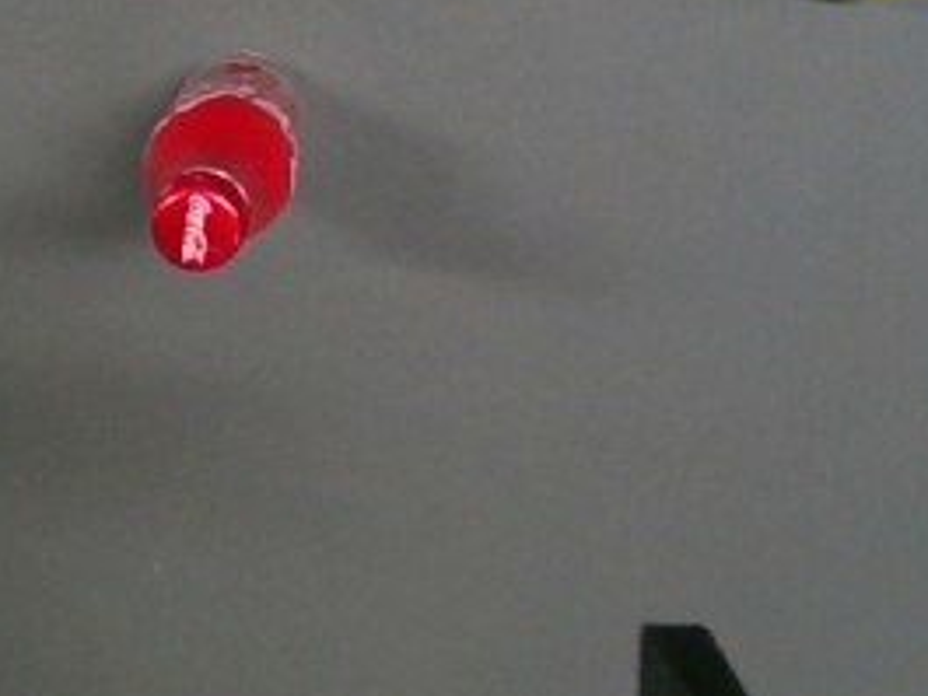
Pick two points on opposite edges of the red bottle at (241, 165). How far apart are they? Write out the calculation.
Actual span ~ 5.0 cm
Edges: (145, 160), (295, 168)
Span in pixels = sqrt((295 - 145)**2 + (168 - 160)**2) = 150 px
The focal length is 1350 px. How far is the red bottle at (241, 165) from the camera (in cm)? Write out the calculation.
Depth = focal length * actual span / span in pixels = 1350 * 5.0 / 150 = 45.0 cm
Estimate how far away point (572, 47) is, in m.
0.566
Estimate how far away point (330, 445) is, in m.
0.609
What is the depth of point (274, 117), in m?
0.477
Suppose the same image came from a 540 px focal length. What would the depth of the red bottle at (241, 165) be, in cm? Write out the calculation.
Depth = focal length * actual span / span in pixels = 540 * 5.0 / 150 = 18.0 cm
